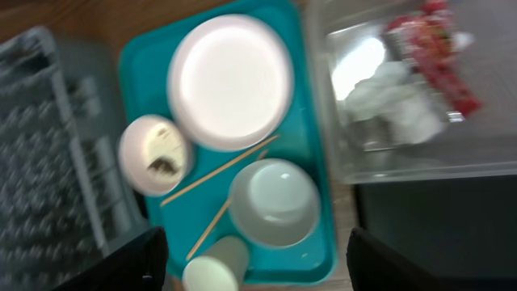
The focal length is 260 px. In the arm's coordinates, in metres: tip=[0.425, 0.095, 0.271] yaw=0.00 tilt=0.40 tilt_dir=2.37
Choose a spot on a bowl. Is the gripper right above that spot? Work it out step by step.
Bowl: pixel (155, 156)
Where the gripper would land: (315, 141)
Offset right in the image ~ -0.253 m
Offset up in the image ~ -0.036 m
Image right, in the arm's axes = (cos(yaw), sin(yaw)) = (cos(0.00), sin(0.00)) = (1.000, 0.000)
Image up, in the arm's axes = (-sin(yaw), cos(yaw)) = (0.000, 1.000)
Move = offset right * image right + offset up * image up = -0.253 * (1.000, 0.000) + (-0.036) * (0.000, 1.000) = (-0.253, -0.036) m
Goal = tip + move = (0.425, 0.095) + (-0.253, -0.036) = (0.172, 0.059) m
Length of the move = sqrt((-0.253)**2 + (-0.036)**2) = 0.256 m
Lined up (within 0.02 m)? 0.256 >= 0.02, so no
